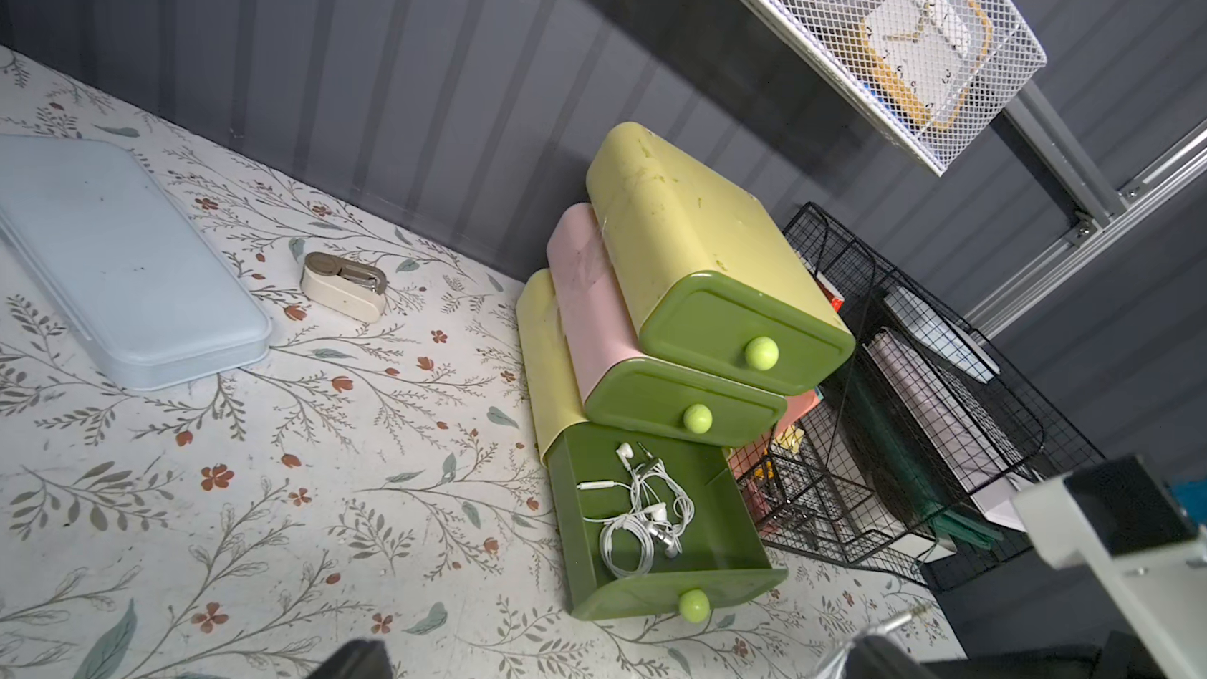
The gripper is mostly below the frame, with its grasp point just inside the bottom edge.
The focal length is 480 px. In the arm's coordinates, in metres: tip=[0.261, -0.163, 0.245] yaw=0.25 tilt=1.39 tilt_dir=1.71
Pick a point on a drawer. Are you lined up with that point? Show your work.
Drawer: pixel (666, 598)
Going straight down, the gripper lands: below the image
Offset right in the image ≈ 0.165 m
Offset up in the image ≈ 0.152 m
Image right, in the arm's axes = (cos(yaw), sin(yaw)) = (cos(0.25), sin(0.25)) = (0.969, 0.247)
Image up, in the arm's axes = (-sin(yaw), cos(yaw)) = (-0.247, 0.969)
Move = offset right × image right + offset up × image up = 0.165 × (0.969, 0.247) + 0.152 × (-0.247, 0.969) = (0.122, 0.188) m
Goal = tip + move = (0.261, -0.163) + (0.122, 0.188) = (0.383, 0.025) m
Distance to move = √(0.122² + 0.188²) = 0.224 m
Lined up (within 0.02 m)? 0.224 ≥ 0.02, so no
